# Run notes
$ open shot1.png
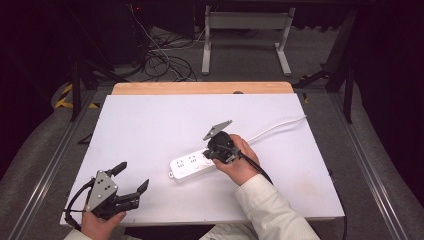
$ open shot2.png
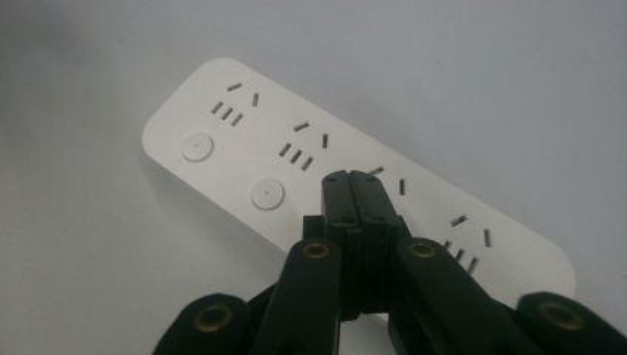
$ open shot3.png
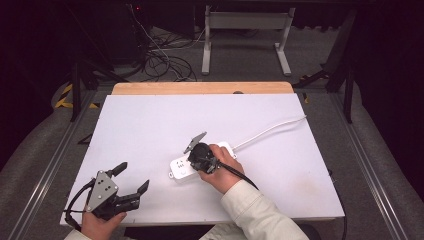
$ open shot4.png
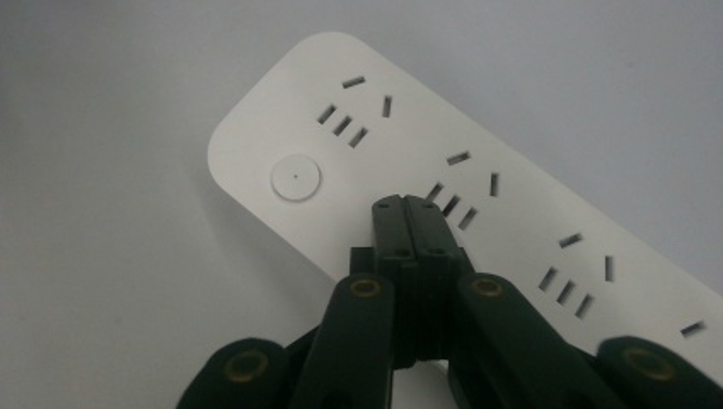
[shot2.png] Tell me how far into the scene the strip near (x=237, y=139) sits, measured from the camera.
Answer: 15.6 cm.
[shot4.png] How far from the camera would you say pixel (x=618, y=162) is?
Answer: 15.4 cm.
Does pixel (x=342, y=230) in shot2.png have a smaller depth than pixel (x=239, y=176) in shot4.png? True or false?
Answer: True.
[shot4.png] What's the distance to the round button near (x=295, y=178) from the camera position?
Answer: 11.2 cm.
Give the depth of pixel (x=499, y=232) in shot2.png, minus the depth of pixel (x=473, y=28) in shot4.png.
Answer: -2.8 cm.
